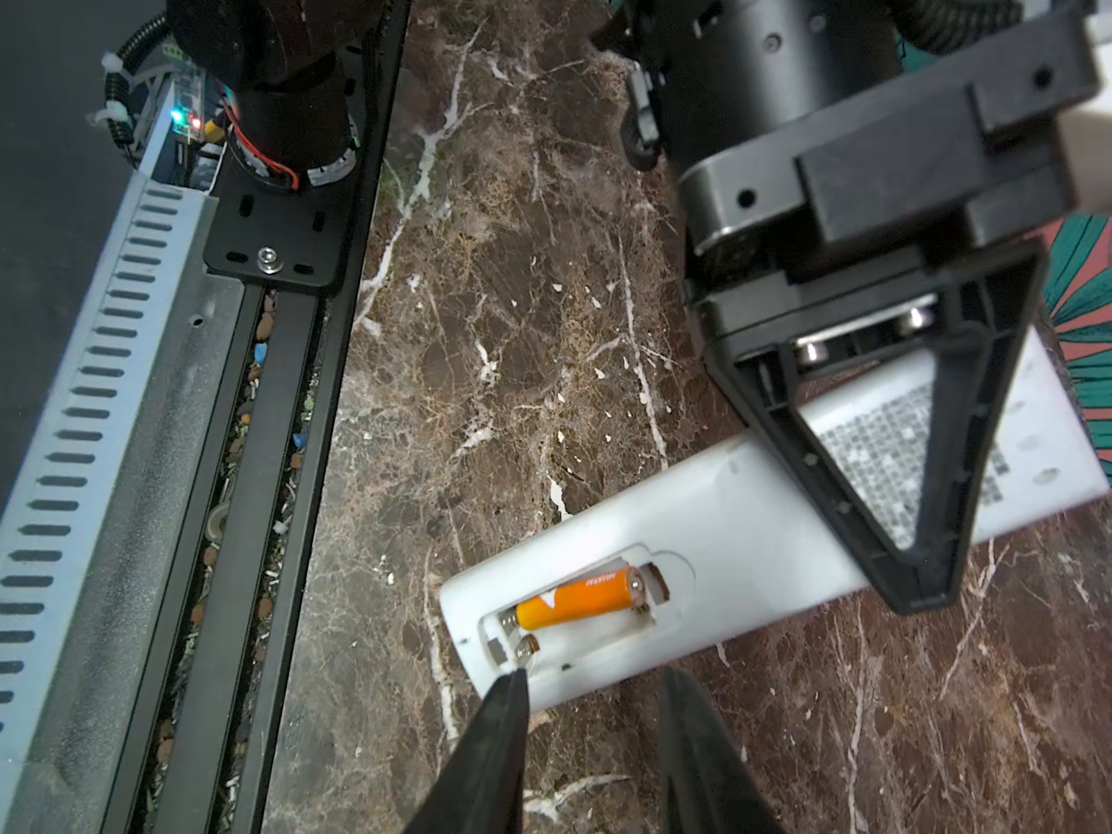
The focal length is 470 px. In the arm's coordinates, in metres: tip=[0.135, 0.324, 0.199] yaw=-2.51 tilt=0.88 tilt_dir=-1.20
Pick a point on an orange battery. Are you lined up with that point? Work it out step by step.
Orange battery: pixel (611, 592)
Going straight down, the gripper lands at: (482, 653)
Gap right in the image ≈ 0.018 m
Gap up in the image ≈ 0.021 m
Image right, in the arm's axes = (cos(yaw), sin(yaw)) = (cos(-2.51), sin(-2.51)) = (-0.807, -0.590)
Image up, in the arm's axes = (-sin(yaw), cos(yaw)) = (0.590, -0.807)
Move = gap right · image right + gap up · image up = 0.018 · (-0.807, -0.590) + 0.021 · (0.590, -0.807) = (-0.002, -0.028) m
Target = tip + move = (0.135, 0.324) + (-0.002, -0.028) = (0.133, 0.296) m
Distance to move = √((-0.002)² + (-0.028)²) = 0.028 m
Lined up (within 0.02 m)? 0.028 ≥ 0.02, so no
